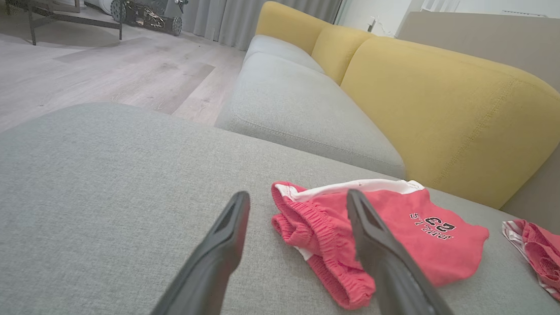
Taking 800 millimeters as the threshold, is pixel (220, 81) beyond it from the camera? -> Yes
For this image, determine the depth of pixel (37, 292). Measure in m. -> 0.159 meters, roughly.
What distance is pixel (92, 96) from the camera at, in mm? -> Maybe 1177 millimeters.
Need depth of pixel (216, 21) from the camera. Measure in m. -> I'd say 3.410 meters.
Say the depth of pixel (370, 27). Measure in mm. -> It's roughly 2178 millimeters from the lens.
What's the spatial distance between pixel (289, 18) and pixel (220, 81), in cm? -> They're about 118.4 centimeters apart.
